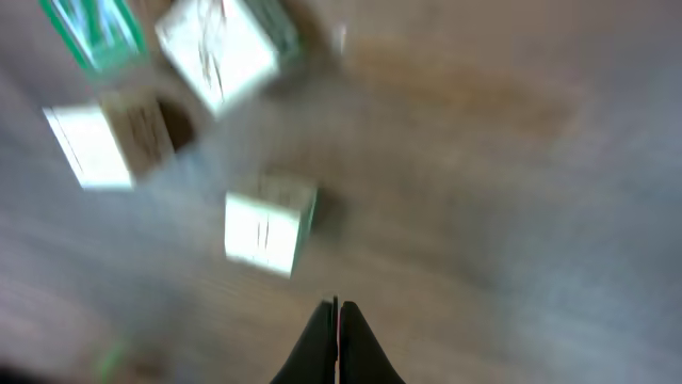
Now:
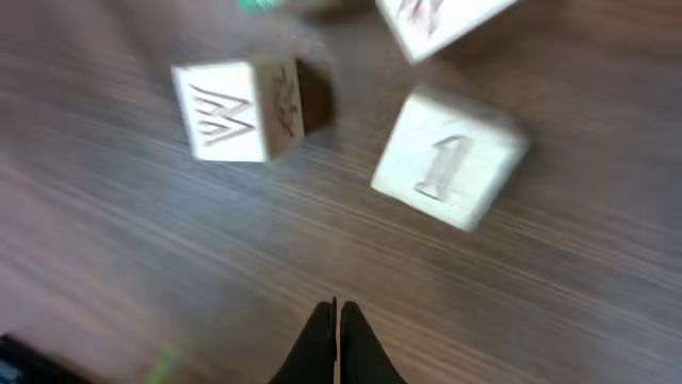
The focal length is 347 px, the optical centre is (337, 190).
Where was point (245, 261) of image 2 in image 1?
[153, 259]
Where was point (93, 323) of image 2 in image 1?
[29, 325]
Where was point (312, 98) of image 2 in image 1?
[178, 127]
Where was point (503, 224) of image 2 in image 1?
[337, 218]
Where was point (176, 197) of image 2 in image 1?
[84, 210]
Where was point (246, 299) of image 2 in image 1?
[161, 290]
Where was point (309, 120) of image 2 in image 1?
[179, 144]
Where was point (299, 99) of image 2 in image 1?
[165, 125]
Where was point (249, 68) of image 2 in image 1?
[104, 119]
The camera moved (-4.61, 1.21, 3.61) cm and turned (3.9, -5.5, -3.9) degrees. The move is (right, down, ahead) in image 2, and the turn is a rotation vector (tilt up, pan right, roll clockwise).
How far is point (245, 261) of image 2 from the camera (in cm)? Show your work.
Match in image 1: (153, 259)
Lens distortion: small
Corrected for the turn = (153, 259) rotated by (-3.9, 5.5, 3.9) degrees = (187, 269)
Shift in x = 187 - 245 = -58 px
Pixels from centre = 187 - 337 = -150 px
Depth = (focal length * move right - pixels from centre * move ahead) / shift = (347 * (-4.61) - (-150) * 3.61) / (-58) = (-1599.67 - (-541.5)) / (-58) = -1058.17 / (-58) = 18.2 cm
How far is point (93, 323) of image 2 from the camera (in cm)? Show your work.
Match in image 1: (29, 325)
Lens distortion: small
Corrected for the turn = (29, 325) rotated by (-3.9, 5.5, 3.9) degrees = (69, 322)
Shift in x = 69 - 93 = -24 px
Pixels from centre = 69 - 337 = -268 px
Depth = (focal length * move right - pixels from centre * move ahead) / shift = (347 * (-4.61) - (-268) * 3.61) / (-24) = (-1599.67 - (-967.48)) / (-24) = -632.19 / (-24) = 26.3 cm
